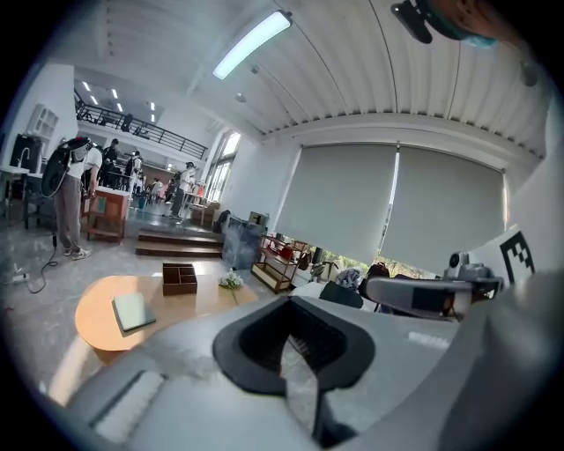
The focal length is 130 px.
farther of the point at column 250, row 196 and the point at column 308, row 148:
the point at column 250, row 196
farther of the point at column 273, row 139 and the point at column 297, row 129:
the point at column 273, row 139
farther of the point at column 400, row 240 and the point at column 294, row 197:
the point at column 294, row 197
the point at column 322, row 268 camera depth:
1.69 meters
